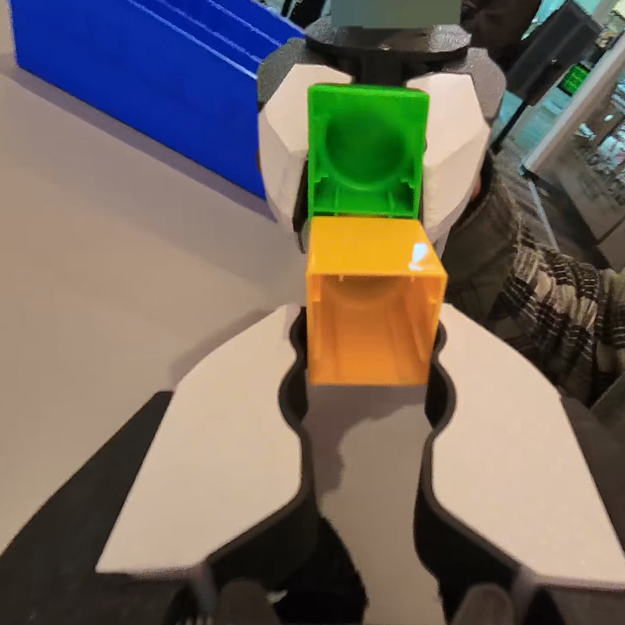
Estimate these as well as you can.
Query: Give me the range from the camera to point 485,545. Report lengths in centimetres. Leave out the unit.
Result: 6.1
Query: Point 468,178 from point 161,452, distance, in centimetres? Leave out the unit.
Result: 11.9
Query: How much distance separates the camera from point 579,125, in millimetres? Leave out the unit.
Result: 3831
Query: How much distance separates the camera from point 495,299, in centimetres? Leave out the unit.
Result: 34.2
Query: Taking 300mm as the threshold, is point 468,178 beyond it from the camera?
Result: Nope
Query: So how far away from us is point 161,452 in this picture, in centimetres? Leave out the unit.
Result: 8.1
